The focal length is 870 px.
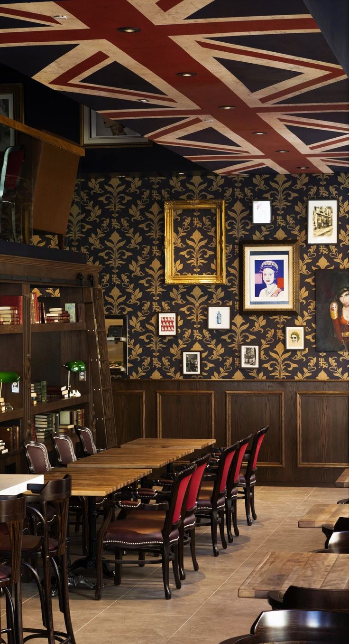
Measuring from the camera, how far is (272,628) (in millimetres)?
2785

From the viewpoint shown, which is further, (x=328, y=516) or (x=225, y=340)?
(x=225, y=340)

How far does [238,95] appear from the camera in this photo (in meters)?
6.43

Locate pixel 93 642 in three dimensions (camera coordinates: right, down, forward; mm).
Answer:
(-489, 1938, 5281)

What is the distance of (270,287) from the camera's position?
10.9 meters

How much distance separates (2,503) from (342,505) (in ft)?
9.60

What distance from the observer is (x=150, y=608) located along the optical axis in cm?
600

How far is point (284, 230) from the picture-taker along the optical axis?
10.9 metres

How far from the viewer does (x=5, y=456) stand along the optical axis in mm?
7570

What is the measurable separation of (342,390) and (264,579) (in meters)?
7.15

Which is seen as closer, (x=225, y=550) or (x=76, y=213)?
(x=225, y=550)

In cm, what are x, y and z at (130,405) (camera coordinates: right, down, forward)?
(-57, 107, 1127)

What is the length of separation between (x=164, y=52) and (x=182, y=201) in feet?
19.1

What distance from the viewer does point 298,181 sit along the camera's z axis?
35.6ft

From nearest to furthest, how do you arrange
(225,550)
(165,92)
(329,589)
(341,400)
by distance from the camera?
(329,589)
(165,92)
(225,550)
(341,400)

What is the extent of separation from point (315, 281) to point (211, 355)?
1.60 m

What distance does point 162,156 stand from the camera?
34.4ft

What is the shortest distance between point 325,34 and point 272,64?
2.04 feet

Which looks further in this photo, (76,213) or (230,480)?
(76,213)

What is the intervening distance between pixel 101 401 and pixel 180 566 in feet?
10.9

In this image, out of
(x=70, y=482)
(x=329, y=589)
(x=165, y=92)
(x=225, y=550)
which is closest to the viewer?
(x=329, y=589)

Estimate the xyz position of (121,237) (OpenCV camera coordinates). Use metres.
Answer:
(-0.69, -1.10, 11.31)

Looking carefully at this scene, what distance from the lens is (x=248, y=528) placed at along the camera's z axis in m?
8.55
